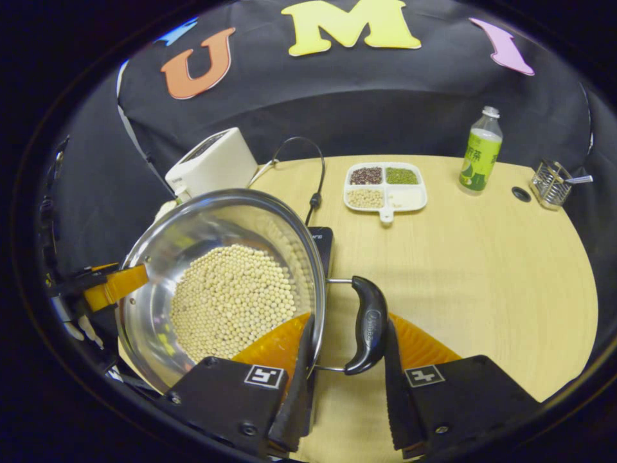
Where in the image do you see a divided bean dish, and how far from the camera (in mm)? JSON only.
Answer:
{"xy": [385, 186], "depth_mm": 366}

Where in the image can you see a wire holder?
(552,186)

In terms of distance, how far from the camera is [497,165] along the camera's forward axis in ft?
1.152

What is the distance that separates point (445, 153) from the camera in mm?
498

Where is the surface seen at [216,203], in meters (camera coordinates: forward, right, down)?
(0.229, -0.111, -0.038)

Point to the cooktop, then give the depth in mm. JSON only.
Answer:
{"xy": [322, 241], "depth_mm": 278}

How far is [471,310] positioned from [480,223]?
184 millimetres

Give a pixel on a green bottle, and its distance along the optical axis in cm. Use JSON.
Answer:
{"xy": [479, 151], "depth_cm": 24.0}

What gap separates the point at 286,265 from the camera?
211 millimetres

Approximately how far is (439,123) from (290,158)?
47.5cm

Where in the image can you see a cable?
[315, 202]

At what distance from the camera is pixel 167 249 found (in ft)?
0.793

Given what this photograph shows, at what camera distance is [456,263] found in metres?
0.247

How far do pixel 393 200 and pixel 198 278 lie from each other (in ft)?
1.147

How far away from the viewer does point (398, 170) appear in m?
0.401

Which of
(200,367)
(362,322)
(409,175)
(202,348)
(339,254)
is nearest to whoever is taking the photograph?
(200,367)

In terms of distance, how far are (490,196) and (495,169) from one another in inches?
5.84

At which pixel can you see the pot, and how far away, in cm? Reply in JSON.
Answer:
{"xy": [206, 225], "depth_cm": 24.7}

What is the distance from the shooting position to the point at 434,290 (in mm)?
236

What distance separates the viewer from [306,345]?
3.82 inches

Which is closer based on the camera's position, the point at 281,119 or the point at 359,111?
the point at 359,111

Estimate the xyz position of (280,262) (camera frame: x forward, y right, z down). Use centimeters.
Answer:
(22.0, -3.1, 3.7)

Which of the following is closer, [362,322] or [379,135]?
[362,322]
